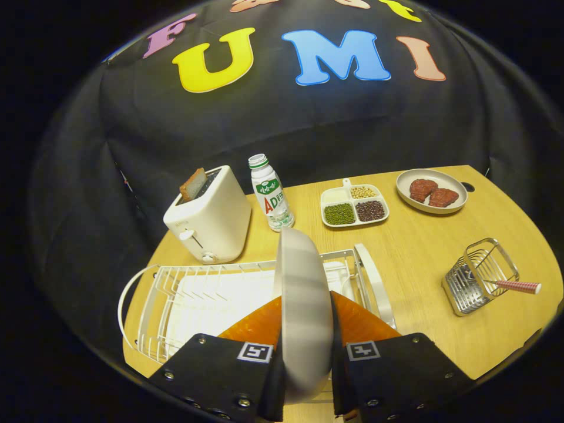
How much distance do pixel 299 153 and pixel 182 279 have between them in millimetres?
571

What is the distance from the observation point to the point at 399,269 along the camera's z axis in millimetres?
261

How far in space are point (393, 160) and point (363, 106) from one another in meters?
0.27

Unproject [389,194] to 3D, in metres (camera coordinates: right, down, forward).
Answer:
(0.282, -0.056, 0.450)

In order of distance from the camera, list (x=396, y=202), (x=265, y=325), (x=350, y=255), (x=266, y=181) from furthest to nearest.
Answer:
(x=396, y=202)
(x=266, y=181)
(x=350, y=255)
(x=265, y=325)

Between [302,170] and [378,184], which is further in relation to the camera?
[302,170]

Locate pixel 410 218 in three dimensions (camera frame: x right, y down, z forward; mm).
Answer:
(279, 16, 351)

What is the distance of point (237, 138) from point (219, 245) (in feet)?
1.47

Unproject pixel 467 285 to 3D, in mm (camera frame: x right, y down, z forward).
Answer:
(250, 118, 150)

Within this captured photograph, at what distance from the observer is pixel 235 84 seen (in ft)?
1.62

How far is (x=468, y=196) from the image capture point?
33.2 centimetres

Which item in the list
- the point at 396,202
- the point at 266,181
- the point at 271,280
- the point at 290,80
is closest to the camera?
the point at 271,280

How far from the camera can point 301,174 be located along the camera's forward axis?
2.297 feet

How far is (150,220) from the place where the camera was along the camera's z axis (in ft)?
2.67

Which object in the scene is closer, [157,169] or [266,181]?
[266,181]

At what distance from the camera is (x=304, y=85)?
0.50m

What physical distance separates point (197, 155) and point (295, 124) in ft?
1.23

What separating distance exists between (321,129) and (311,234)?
0.42 metres

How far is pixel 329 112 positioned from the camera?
21.87 inches

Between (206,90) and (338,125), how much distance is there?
487 millimetres

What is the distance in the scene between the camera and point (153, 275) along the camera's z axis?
422 mm

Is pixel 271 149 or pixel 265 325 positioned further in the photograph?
pixel 271 149

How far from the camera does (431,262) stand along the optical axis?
24.5 centimetres
